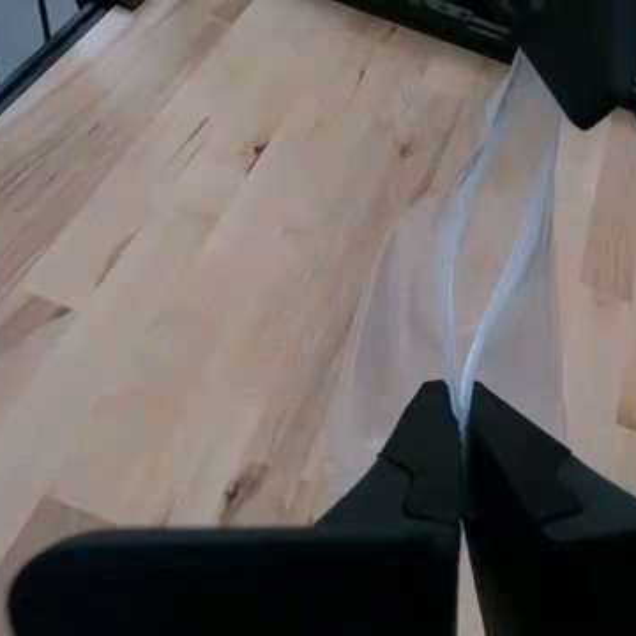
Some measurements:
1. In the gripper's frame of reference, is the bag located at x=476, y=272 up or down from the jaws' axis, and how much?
For the arm to point straight at the bag located at x=476, y=272, its up/down shift in the gripper's frame is 2.5 in down.
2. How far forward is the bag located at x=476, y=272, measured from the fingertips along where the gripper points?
To be level with the bag located at x=476, y=272, the gripper must still advance 12.2 in.
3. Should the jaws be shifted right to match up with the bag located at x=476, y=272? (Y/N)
Y.
